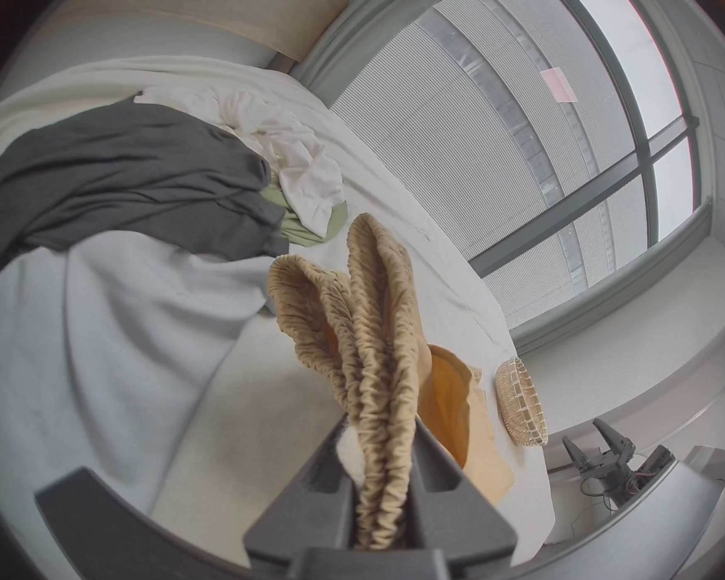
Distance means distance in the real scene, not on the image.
<question>Distance from the point at (541, 208) to the point at (214, 336)? Tell me briefly.</question>
<answer>170 cm or so.</answer>
<question>farther from camera: the point at (214, 336) than the point at (501, 369)?</question>
<answer>No</answer>
<question>Which is nearest the camera out of the point at (255, 395) and the point at (547, 148)? Answer in a sentence.</question>
<answer>The nearer one is the point at (255, 395).</answer>
<question>Need depth of the point at (541, 208) from the camera. Tell me briefly.</question>
<answer>Maybe 110 cm.</answer>
